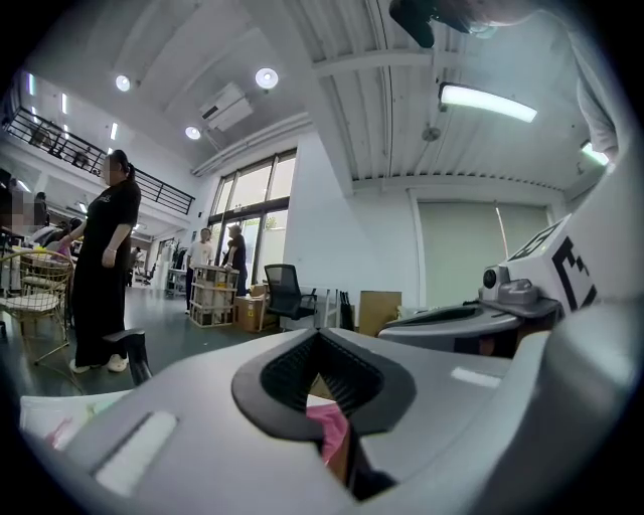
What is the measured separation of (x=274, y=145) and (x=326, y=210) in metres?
2.848

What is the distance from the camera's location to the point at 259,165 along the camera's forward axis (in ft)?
13.720

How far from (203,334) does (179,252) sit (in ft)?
11.869

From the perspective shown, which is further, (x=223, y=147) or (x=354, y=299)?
(x=223, y=147)

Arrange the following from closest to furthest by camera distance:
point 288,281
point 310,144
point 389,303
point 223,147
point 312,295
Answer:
point 288,281, point 312,295, point 389,303, point 310,144, point 223,147

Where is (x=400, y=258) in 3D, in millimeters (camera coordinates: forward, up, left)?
(2138, -61, -1294)

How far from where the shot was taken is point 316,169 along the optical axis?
2993mm

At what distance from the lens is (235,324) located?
2.048 metres

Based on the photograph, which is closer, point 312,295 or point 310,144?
point 312,295

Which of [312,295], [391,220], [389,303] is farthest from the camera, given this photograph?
[391,220]

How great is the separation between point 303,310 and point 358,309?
2.928 feet

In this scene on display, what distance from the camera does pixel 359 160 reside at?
6.787 ft

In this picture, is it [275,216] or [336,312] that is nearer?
[336,312]

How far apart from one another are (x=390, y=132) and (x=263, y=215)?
122.48 inches

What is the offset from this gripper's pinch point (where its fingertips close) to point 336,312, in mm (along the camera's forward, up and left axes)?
(1961, -780, -284)

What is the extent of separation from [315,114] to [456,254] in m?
2.771

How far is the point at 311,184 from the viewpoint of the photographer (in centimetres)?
294.6

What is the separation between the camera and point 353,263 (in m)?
2.360

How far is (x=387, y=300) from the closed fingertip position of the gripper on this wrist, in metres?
2.279

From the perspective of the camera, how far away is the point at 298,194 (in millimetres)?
3004

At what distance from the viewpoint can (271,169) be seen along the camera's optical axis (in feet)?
12.691

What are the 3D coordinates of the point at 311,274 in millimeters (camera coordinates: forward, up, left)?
(2554, -342, 79)

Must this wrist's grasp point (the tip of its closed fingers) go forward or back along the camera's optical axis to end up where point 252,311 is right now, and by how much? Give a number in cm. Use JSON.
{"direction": "forward", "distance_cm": 184.7}

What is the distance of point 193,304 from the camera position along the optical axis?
1864mm

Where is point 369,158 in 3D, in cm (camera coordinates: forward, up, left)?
(199.9, 144.4, -80.9)

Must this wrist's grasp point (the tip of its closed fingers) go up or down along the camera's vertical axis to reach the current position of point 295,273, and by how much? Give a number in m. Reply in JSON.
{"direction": "down", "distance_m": 0.146}

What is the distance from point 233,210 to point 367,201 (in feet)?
11.731
